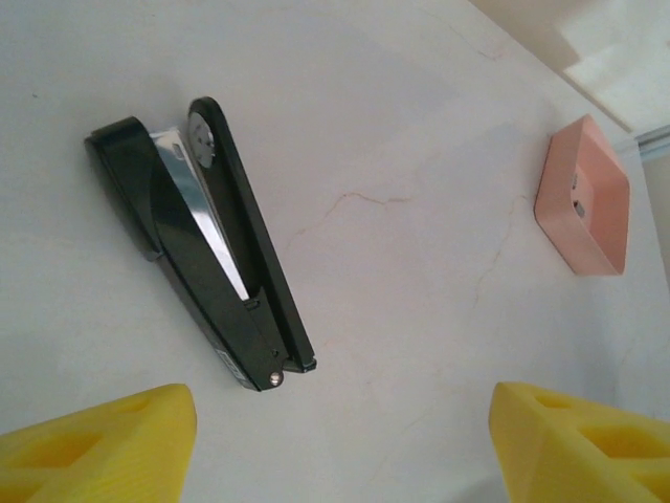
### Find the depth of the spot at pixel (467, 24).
45.6cm

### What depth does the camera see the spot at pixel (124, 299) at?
19.3cm

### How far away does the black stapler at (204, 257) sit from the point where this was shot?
19.4cm

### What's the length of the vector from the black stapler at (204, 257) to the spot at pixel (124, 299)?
4.3cm

